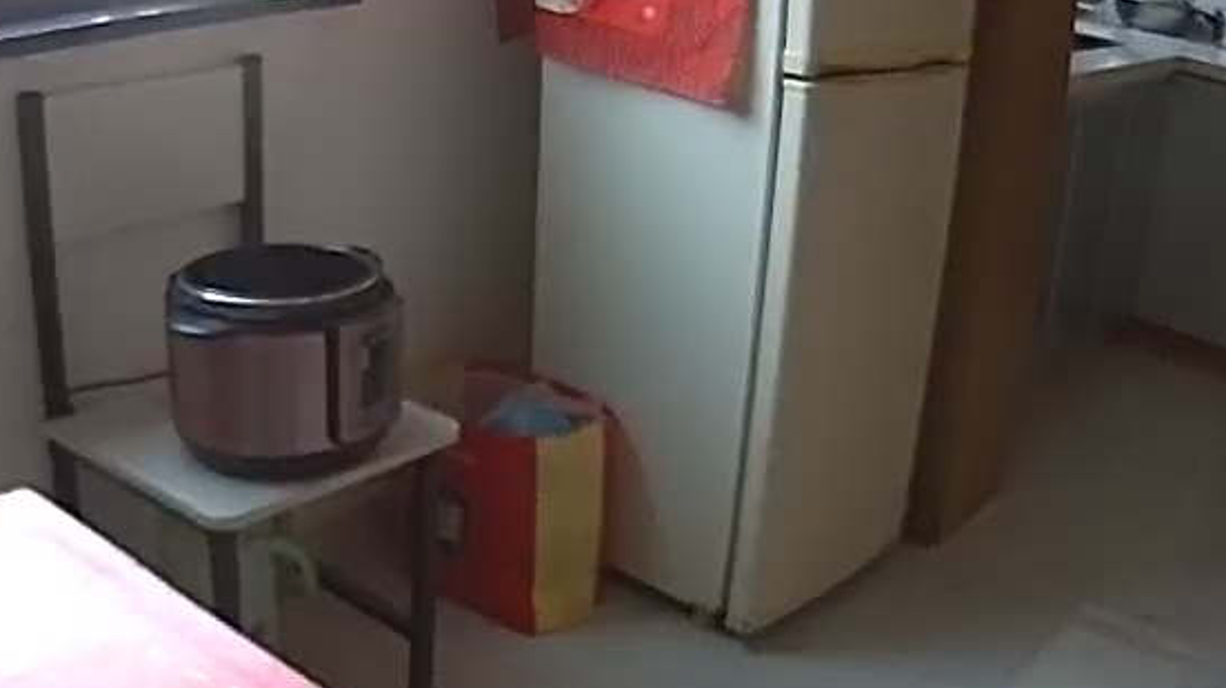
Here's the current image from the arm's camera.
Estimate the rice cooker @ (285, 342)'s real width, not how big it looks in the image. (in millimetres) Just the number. 259
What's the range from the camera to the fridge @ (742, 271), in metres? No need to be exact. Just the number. 1.81
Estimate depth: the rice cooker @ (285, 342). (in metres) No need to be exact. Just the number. 1.48
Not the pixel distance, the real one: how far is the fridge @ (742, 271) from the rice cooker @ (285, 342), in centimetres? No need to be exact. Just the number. 68
